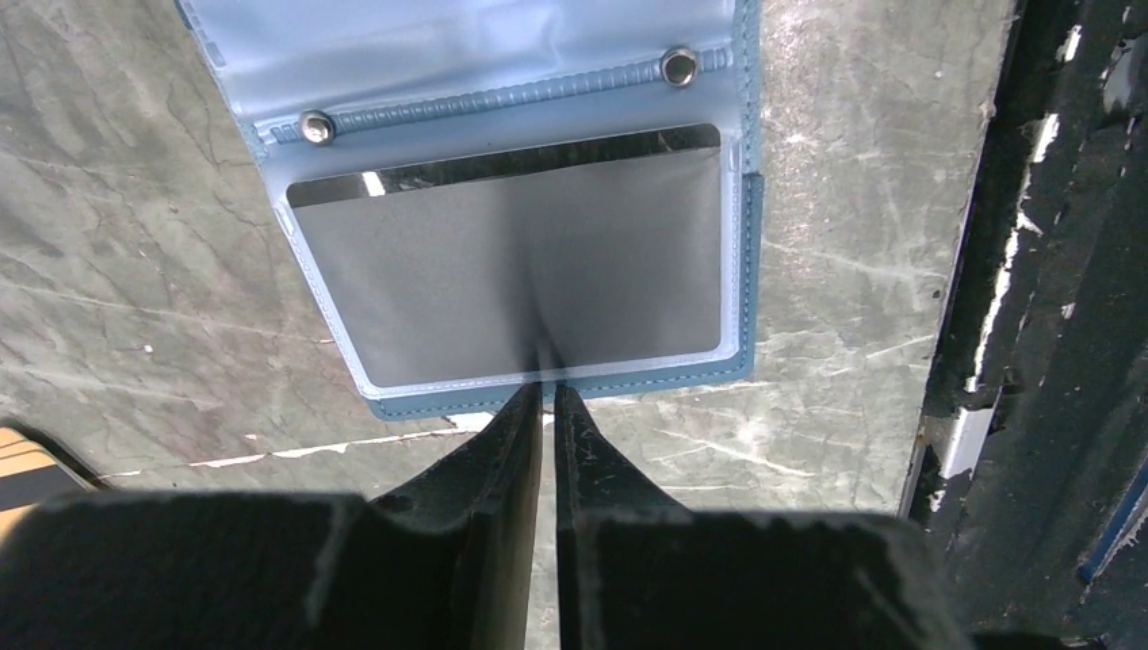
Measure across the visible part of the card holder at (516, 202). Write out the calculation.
Actual size ≈ 9.9 cm
Edge pixels: (274, 209), (760, 209)
Apparent size = 760 - 274 = 486 px
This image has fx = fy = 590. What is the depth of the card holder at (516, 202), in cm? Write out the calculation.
Depth = focal length · actual size / apparent size = 590 · 9.9 / 486 = 12.0 cm
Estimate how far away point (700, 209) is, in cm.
11.8
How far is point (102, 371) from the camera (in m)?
0.16
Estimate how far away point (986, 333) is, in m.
0.15
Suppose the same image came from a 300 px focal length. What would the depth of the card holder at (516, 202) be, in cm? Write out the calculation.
Depth = focal length · actual size / apparent size = 300 · 9.9 / 486 = 6.1 cm
